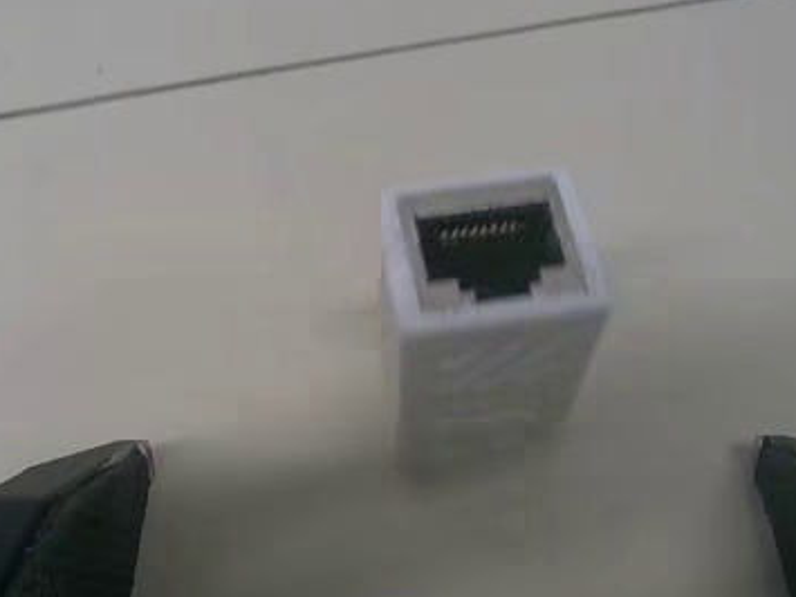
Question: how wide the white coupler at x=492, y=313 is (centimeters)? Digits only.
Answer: 2.1

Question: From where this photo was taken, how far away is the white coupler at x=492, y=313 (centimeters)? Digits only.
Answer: 8.3

